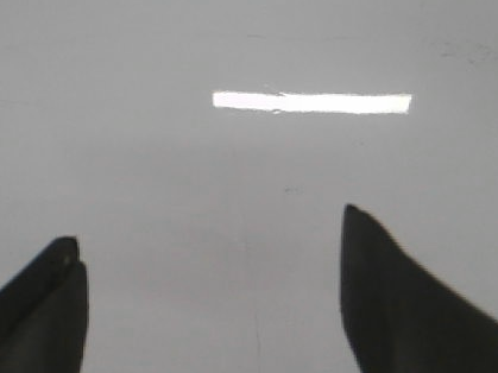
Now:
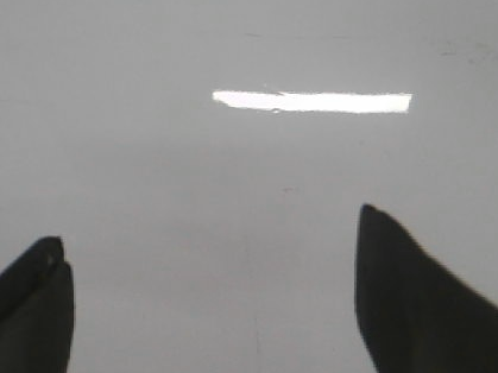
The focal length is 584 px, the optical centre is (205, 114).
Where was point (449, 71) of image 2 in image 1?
[449, 72]
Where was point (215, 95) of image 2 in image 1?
[216, 96]
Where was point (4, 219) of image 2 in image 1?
[5, 219]
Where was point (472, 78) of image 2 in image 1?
[471, 79]
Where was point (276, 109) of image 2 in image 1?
[276, 110]
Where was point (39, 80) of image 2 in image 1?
[40, 80]
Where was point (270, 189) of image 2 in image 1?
[270, 189]
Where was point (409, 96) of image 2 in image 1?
[409, 97]
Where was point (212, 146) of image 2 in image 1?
[212, 147]
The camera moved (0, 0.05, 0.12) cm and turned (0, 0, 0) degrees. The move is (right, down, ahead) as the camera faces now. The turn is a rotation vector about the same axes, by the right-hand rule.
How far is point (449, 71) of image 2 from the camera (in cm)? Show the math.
In image 1: (449, 72)
Lens distortion: small
With the camera's turn undone = (449, 72) rotated by (0, 0, 0) degrees = (449, 72)
Shift in y = 72 - 71 = 1 px, too small to triangulate
Estimated depth ~ 37.0 cm
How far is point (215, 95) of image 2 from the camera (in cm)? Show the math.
In image 1: (216, 96)
Lens distortion: small
With the camera's turn undone = (216, 96) rotated by (0, 0, 0) degrees = (216, 96)
Shift in x = 216 - 215 = 1 px, too small to triangulate
Estimated depth ~ 38.1 cm
